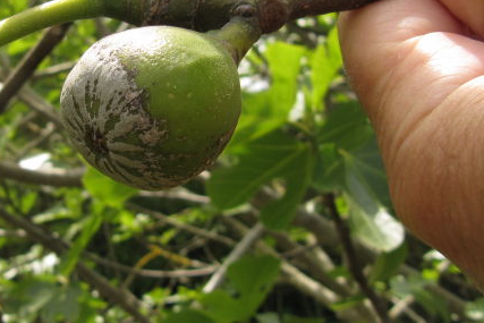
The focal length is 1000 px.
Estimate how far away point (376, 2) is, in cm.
23.0
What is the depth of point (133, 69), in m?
0.18
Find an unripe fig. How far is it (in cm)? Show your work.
Pixel: (155, 101)
Edge pixels: (74, 144), (257, 33)
Span in pixels = sqrt((257 - 74)^2 + (144 - 33)^2) = 214 px
Physical span: about 4.0 cm
Depth = focal length * physical span / span in pixels = 1000 * 4.0 / 214 = 18.7 cm
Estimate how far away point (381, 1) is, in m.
0.23
